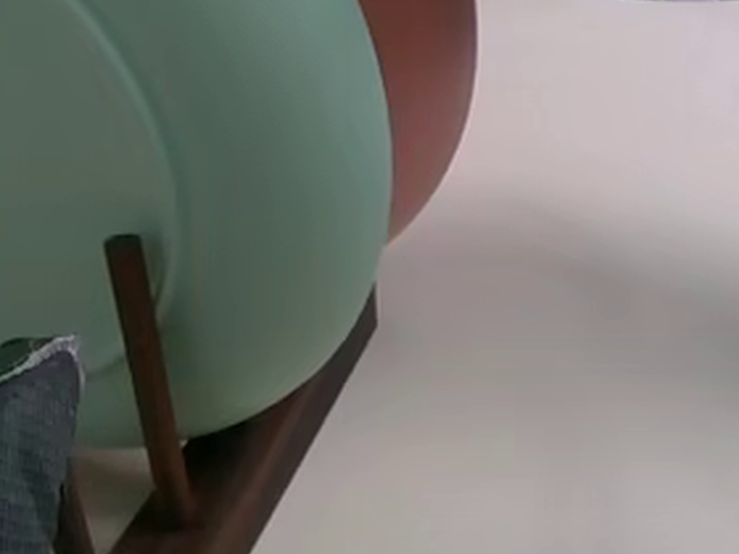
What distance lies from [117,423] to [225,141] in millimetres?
87

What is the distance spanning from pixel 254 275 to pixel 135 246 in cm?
2.5

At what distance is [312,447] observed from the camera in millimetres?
301

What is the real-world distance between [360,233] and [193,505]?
0.084 m

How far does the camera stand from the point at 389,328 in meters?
0.351

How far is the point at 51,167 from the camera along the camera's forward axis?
0.216m

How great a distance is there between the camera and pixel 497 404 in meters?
0.314

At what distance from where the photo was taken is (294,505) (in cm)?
28.1

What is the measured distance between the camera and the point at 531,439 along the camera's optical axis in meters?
0.301

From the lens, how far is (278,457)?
0.927 feet

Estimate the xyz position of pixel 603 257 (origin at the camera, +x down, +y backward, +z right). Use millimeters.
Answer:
(-7, -384, 85)

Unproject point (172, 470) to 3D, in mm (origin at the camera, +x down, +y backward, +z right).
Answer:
(46, -247, -47)

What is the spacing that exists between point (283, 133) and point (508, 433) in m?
0.136

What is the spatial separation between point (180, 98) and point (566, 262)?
0.214 metres

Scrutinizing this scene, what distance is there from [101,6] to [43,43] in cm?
1.6

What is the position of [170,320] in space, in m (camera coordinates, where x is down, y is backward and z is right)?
(0.010, -0.229, -0.044)

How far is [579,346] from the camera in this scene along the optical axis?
1.108 ft

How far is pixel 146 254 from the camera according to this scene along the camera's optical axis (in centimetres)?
22.1
